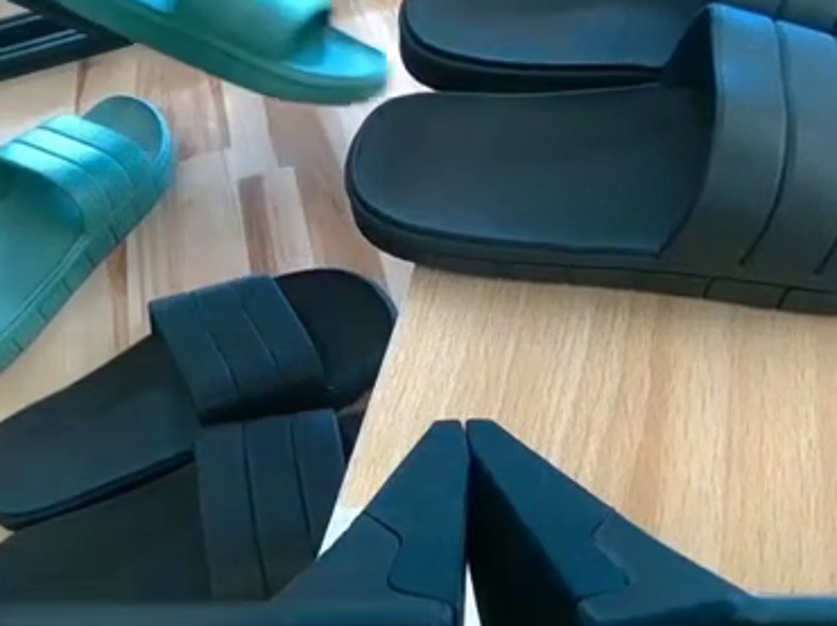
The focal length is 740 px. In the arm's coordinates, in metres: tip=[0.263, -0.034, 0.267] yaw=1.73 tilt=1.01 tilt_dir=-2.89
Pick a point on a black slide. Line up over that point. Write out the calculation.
Black slide: at (555, 28)
Where the gripper would land: below the image
Error right in the image ≈ 0.045 m
Error up in the image ≈ 0.252 m
Image right, in the arm's axes = (cos(yaw), sin(yaw)) = (cos(1.73), sin(1.73)) = (-0.159, 0.987)
Image up, in the arm's axes = (-sin(yaw), cos(yaw)) = (-0.987, -0.159)
Move = error right · image right + error up · image up = 0.045 · (-0.159, 0.987) + 0.252 · (-0.987, -0.159) = (-0.256, 0.004) m
Target = tip + move = (0.263, -0.034) + (-0.256, 0.004) = (0.007, -0.030) m
Length of the move = √((-0.256)² + 0.004²) = 0.256 m
Lined up before the move (within 0.02 m)? 0.256 ≥ 0.02, so no
